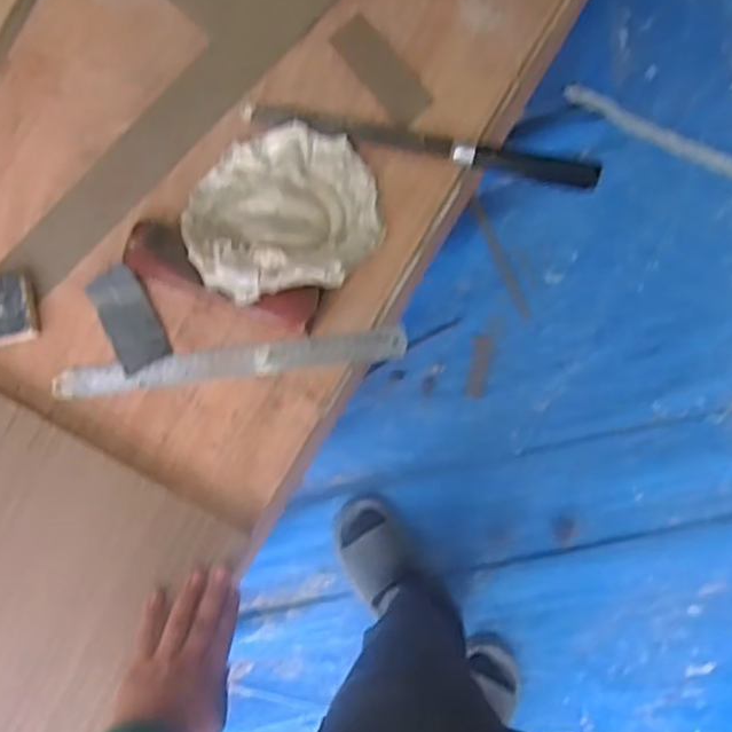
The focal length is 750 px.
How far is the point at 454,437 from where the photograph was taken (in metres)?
1.292

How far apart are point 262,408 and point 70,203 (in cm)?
27.9

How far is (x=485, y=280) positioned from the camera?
136.9 cm

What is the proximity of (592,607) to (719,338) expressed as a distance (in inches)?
19.25

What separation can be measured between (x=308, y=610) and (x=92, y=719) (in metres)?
0.657

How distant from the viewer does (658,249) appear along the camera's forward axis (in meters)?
1.363

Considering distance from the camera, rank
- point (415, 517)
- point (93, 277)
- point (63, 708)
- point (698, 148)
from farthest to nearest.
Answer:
point (698, 148) > point (415, 517) > point (93, 277) > point (63, 708)

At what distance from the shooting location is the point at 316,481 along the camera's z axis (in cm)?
126.8

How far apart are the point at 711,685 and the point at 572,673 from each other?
21.4cm

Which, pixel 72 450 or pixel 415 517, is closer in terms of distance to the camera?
pixel 72 450

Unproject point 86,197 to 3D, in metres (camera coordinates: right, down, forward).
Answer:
(-0.274, -0.162, 0.730)

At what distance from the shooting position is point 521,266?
1.364 m

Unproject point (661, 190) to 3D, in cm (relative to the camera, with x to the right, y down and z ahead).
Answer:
(48.7, -28.4, 138.9)

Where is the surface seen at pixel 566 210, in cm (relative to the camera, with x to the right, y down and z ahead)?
(33.0, -25.3, 136.9)

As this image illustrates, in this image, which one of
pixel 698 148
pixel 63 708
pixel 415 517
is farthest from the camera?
pixel 698 148

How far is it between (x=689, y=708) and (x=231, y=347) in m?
1.006

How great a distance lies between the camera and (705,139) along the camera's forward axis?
55.11 inches

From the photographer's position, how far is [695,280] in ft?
4.436

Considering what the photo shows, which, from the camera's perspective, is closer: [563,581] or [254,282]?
[254,282]

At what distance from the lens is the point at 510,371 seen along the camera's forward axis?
52.45 inches

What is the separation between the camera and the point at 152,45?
771 millimetres

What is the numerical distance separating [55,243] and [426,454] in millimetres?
737

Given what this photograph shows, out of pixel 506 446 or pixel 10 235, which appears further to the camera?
pixel 506 446
